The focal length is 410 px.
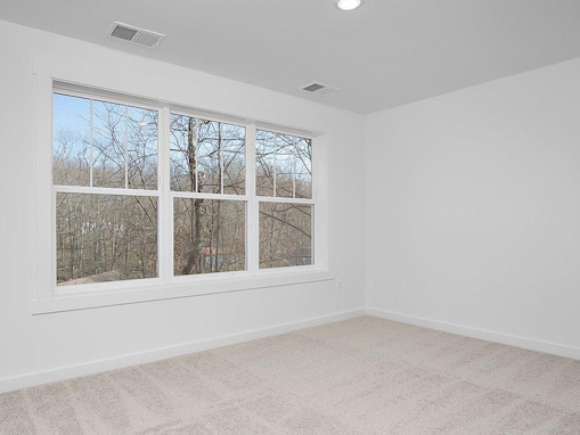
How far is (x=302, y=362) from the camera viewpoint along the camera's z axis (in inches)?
132

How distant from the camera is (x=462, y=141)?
430 cm

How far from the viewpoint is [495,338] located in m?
3.99

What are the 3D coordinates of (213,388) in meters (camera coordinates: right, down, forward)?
(-0.52, 1.17, 2.77)

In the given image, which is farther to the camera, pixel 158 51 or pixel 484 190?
pixel 484 190

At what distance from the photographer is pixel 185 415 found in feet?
7.81

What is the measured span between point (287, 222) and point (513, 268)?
2.27 metres

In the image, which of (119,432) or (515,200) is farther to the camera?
(515,200)

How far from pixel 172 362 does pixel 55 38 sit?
2610 mm

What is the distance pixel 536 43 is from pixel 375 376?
2792mm

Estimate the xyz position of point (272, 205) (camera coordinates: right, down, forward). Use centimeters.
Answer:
(-19, -13, 448)

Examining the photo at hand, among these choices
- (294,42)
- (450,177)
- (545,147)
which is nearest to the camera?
(294,42)

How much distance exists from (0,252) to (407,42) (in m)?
3.26

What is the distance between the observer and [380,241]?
5.06 metres

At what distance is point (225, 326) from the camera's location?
3812mm

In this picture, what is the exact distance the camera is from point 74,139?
3.17m

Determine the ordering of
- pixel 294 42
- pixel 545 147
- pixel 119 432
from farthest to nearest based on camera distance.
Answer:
pixel 545 147 > pixel 294 42 > pixel 119 432

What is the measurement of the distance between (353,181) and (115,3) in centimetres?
327

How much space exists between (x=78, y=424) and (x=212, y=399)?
2.54ft

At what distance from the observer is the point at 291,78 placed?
12.7ft

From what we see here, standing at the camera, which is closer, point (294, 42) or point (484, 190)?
point (294, 42)

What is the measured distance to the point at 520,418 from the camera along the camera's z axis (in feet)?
7.91

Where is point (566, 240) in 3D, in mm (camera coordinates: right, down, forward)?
(2353, 200, 3570)
